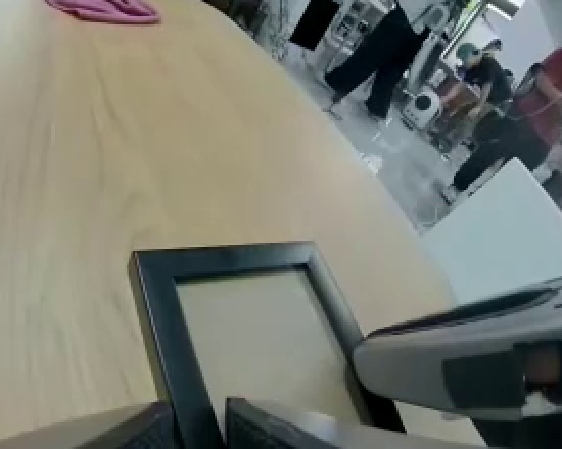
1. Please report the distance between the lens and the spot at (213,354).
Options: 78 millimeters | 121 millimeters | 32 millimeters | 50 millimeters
121 millimeters
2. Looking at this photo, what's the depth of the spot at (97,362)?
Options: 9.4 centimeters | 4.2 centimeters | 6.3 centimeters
9.4 centimeters
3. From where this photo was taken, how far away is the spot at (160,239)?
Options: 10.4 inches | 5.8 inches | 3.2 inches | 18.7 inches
5.8 inches
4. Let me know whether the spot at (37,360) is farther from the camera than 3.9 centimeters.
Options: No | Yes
Yes
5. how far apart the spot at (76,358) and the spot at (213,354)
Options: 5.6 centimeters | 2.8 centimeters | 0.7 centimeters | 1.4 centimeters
5.6 centimeters
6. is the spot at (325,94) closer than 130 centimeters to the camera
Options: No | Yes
No
